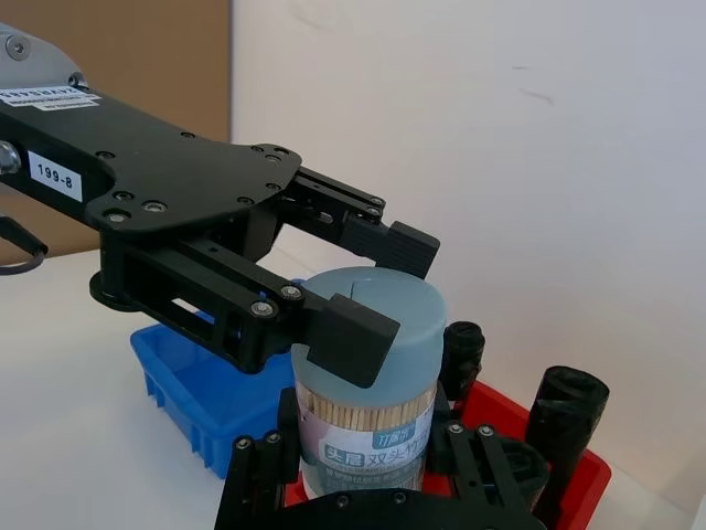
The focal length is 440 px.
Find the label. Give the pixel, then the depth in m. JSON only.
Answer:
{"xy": [364, 448], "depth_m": 0.121}

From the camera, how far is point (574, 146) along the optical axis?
0.427 metres

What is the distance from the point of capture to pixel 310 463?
0.135 m

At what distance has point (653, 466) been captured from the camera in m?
0.442

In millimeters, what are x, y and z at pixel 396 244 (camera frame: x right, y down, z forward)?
(16, -8, 159)

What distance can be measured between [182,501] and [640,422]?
449 millimetres

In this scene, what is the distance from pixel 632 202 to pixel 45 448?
598mm

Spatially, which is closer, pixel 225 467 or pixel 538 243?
pixel 225 467

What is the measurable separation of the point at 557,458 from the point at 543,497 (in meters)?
0.041

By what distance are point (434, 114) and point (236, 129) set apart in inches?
18.00

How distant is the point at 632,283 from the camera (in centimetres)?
41.6

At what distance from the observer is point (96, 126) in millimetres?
139

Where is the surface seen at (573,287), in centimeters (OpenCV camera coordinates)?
(23.5, 2.3, 45.7)

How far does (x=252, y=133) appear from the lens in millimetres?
809

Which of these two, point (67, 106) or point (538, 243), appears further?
point (538, 243)

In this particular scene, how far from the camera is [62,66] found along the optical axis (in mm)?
159

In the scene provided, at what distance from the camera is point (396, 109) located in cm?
56.8

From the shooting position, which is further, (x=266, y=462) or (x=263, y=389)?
(x=263, y=389)
